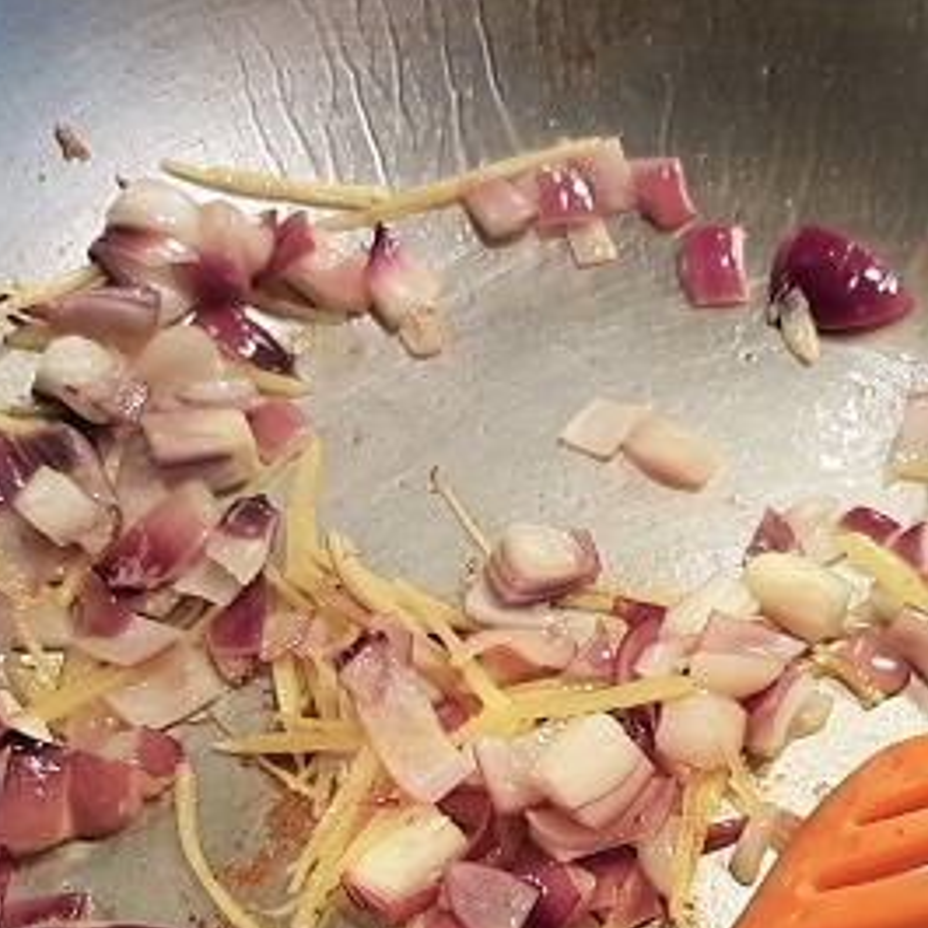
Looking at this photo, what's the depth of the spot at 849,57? about 0.504 m
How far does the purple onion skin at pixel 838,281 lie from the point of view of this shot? about 0.501 m
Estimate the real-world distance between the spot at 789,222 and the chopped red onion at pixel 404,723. about 0.116 m
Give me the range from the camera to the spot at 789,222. about 0.512 m
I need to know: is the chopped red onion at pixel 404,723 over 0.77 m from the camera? no
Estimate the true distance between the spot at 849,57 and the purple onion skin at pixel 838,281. about 0.036 m
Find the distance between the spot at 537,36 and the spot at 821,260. about 0.058 m
